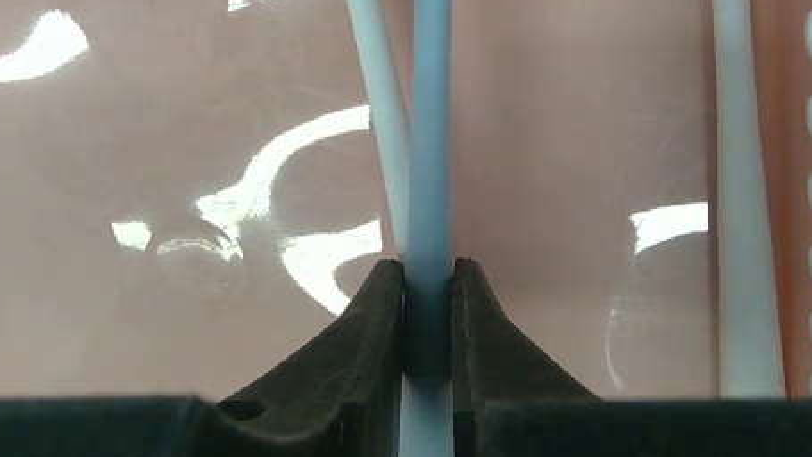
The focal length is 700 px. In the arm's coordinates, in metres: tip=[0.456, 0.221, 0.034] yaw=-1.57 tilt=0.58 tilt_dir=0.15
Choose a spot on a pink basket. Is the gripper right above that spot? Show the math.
Pink basket: at (102, 200)
Going straight down, the gripper lands at: (434, 277)
Gap right in the image ≈ -0.079 m
Gap up in the image ≈ 0.013 m
Image right, in the arm's axes = (cos(yaw), sin(yaw)) = (cos(-1.57), sin(-1.57)) = (0.001, -1.000)
Image up, in the arm's axes = (-sin(yaw), cos(yaw)) = (1.000, 0.001)
Move = gap right × image right + gap up × image up = -0.079 × (0.001, -1.000) + 0.013 × (1.000, 0.001) = (0.013, 0.079) m
Goal = tip + move = (0.456, 0.221) + (0.013, 0.079) = (0.469, 0.300) m
Distance to move = √(0.013² + 0.079²) = 0.080 m
Lined up (within 0.02 m)? 0.080 ≥ 0.02, so no
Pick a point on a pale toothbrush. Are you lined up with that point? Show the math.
Pale toothbrush: at (425, 93)
Going straight down, the gripper lands at: (434, 277)
Gap right in the image ≈ 0.003 m
Gap up in the image ≈ 0.042 m
Image right, in the arm's axes = (cos(yaw), sin(yaw)) = (cos(-1.57), sin(-1.57)) = (0.001, -1.000)
Image up, in the arm's axes = (-sin(yaw), cos(yaw)) = (1.000, 0.001)
Move = gap right × image right + gap up × image up = 0.003 × (0.001, -1.000) + 0.042 × (1.000, 0.001) = (0.042, -0.003) m
Goal = tip + move = (0.456, 0.221) + (0.042, -0.003) = (0.498, 0.218) m
Distance to move = √(0.042² + (-0.003)²) = 0.042 m
Lined up (within 0.02 m)? 0.042 ≥ 0.02, so no
